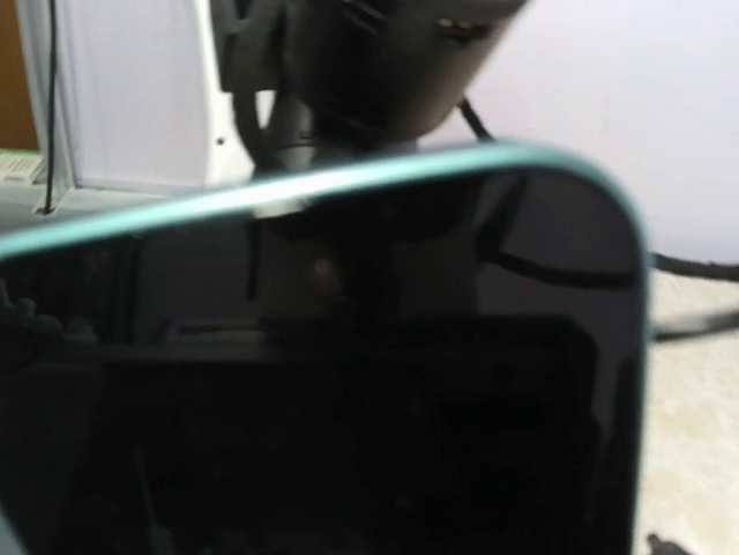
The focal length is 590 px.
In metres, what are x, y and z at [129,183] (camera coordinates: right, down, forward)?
(-0.261, -0.106, 0.627)

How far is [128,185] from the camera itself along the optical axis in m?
0.629

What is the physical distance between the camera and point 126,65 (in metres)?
0.536

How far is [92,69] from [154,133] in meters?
0.091

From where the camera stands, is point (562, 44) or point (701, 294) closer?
point (562, 44)

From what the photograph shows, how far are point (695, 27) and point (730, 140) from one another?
15.1 cm

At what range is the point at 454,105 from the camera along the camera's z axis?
0.520 ft

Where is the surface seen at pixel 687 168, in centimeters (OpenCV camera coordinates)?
(37.6, -12.7, 62.8)

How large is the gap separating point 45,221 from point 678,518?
65.7 centimetres

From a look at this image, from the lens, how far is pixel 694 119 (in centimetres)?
58.7

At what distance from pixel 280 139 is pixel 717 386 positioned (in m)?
0.538

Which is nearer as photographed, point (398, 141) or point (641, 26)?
point (398, 141)

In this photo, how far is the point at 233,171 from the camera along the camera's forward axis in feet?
1.258

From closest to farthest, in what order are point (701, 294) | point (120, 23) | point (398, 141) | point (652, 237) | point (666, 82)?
1. point (398, 141)
2. point (120, 23)
3. point (666, 82)
4. point (701, 294)
5. point (652, 237)

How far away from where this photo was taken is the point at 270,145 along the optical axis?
18.5cm

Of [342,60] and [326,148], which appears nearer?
[342,60]

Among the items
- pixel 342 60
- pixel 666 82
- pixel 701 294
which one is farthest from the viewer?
pixel 701 294

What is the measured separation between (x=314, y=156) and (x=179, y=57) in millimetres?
430

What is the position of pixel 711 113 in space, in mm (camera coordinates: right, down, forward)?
(384, -181, 580)

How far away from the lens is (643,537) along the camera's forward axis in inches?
15.80

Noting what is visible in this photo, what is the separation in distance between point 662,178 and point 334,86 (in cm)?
60.9

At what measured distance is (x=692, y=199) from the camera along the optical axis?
0.655 meters

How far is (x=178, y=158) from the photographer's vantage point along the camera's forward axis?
1.997 ft
